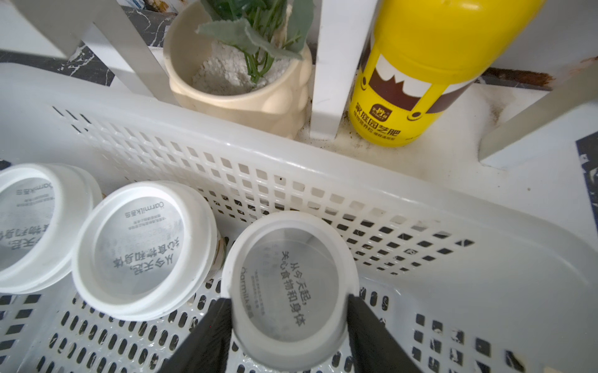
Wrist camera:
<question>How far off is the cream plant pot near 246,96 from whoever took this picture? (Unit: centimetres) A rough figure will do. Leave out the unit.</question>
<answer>12</answer>
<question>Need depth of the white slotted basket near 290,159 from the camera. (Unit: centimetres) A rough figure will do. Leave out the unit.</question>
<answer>10</answer>
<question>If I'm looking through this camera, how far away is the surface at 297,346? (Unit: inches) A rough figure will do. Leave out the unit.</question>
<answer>3</answer>
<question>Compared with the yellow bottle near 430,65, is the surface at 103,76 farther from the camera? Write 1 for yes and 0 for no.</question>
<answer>1</answer>
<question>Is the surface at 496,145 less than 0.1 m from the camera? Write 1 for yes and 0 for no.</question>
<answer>0</answer>
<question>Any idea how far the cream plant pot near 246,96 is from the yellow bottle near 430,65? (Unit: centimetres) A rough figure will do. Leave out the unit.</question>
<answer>10</answer>
